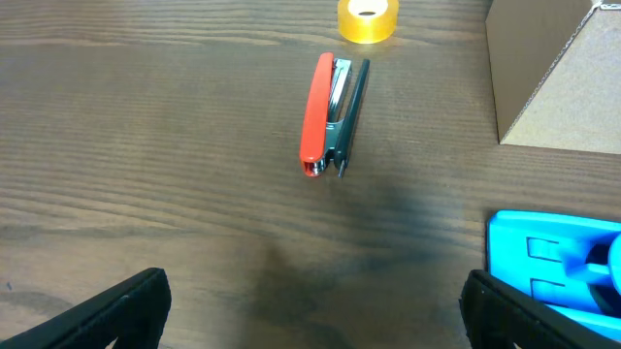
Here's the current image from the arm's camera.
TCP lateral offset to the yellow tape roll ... right by 4 centimetres
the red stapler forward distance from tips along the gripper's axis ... 13 centimetres
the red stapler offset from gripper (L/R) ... right by 1 centimetre
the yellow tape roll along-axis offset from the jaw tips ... 22 centimetres
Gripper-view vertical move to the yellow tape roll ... up
